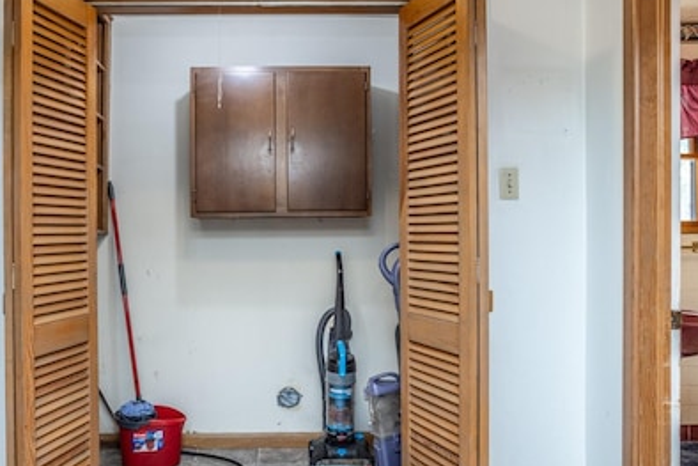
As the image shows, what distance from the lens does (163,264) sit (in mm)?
2990

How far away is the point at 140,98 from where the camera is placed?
299cm

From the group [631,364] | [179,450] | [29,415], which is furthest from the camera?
[179,450]

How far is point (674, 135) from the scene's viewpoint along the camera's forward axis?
1.82 metres

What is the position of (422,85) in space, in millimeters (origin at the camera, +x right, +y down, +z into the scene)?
(241, -504, 1923)

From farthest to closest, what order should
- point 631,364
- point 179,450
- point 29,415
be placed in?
point 179,450 > point 631,364 > point 29,415

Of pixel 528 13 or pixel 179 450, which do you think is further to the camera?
pixel 179 450

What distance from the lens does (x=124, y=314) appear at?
2930 millimetres

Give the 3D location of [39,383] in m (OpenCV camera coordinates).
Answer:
(-0.98, 0.48, 1.61)

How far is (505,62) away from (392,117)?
113cm

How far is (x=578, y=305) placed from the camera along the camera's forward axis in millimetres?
2100

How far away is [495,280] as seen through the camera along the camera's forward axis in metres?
2.06

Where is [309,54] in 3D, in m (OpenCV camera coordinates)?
(-0.24, -1.01, 3.10)

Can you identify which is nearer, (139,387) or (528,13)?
(528,13)

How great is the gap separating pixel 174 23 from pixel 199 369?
196 cm

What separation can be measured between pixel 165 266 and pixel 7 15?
1.69 meters

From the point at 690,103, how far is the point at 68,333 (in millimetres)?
3420

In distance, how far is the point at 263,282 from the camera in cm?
307

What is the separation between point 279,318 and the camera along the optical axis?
3.08 meters

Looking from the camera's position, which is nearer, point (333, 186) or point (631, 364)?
point (631, 364)

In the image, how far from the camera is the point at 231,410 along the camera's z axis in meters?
3.03

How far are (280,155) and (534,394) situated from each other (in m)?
1.59

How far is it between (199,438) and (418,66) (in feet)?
7.51
